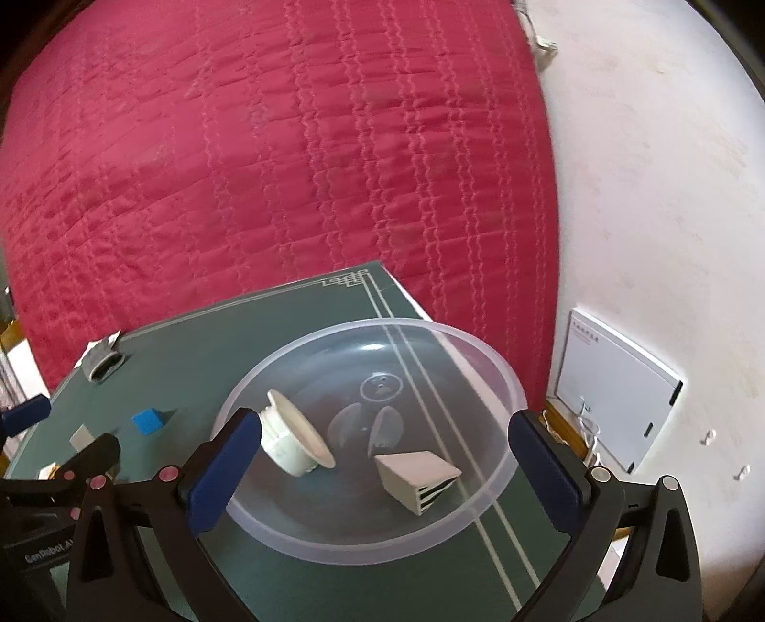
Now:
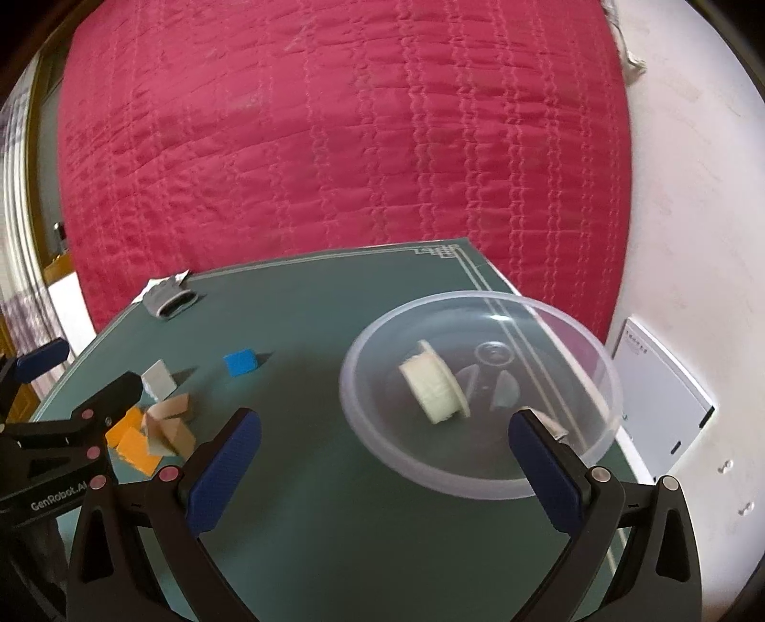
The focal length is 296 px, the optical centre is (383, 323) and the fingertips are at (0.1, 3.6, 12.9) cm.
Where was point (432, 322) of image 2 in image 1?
[314, 362]
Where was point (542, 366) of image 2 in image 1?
[436, 392]
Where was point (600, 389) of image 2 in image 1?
[506, 405]
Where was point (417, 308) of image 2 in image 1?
[296, 349]
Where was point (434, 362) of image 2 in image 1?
[282, 414]
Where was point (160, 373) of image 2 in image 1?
[84, 438]
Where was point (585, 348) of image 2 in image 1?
[484, 363]
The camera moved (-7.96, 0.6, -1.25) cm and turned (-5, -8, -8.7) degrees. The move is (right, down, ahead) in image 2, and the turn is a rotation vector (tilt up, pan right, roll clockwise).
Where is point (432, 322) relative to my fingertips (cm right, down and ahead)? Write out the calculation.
Match in image 1: (314, 362)
Lens distortion: small
With the camera's turn undone = (314, 362) rotated by (5, 8, 8.7) degrees = (354, 328)
Disparity in x = 354 - 432 = -78 px
Pixels from centre = 354 - 383 = -29 px
Depth = (focal length · move right - pixels from centre · move ahead) / disparity = (296 · (-7.96) - (-29) · (-1.25)) / (-78) = (-2356.16 - 36.25) / (-78) = -2392.41 / (-78) = 30.7 cm
Right of the camera = (x - centre x) · depth / focal length = (432 - 383) · 30.7 / 296 = 5.1 cm
Down from the camera = (y - centre y) · depth / focal length = (322 - 323) · 30.7 / 296 = -0.1 cm
Offset = (right, down, depth) - fingertips = (5.1, -0.1, 30.7) - (0.1, 3.6, 12.9) = (5.0, -3.7, 17.8) cm
Between the fingers? no
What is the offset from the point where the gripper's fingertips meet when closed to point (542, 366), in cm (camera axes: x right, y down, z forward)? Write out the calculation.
Match in image 1: (436, 392)
Lens distortion: too large to triangulate
Depth by eye ≈ 24.6 cm
Right of the camera ≈ 14.9 cm
Down from the camera ≈ 4.0 cm
Offset = (right, down, depth) - fingertips = (14.9, 4.0, 24.6) - (0.1, 3.6, 12.9) = (14.8, 0.4, 11.7) cm
Between the fingers? no
